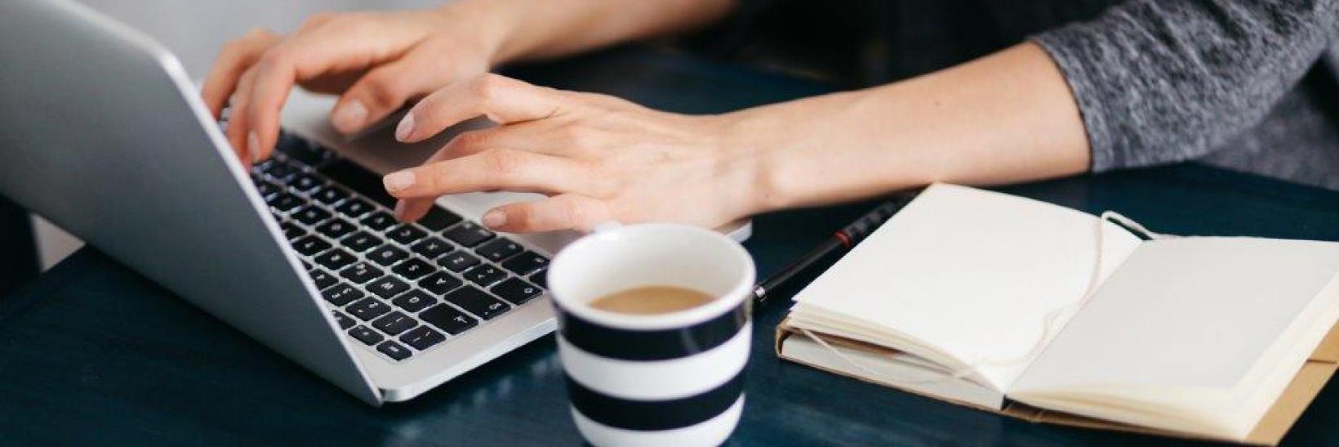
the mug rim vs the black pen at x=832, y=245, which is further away black pen
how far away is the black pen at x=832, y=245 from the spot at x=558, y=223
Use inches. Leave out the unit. 5.4
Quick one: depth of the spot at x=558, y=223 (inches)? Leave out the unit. 38.7
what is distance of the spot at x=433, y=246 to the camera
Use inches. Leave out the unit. 39.7
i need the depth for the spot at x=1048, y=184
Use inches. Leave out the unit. 42.8
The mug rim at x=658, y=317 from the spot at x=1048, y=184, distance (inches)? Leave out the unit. 14.3
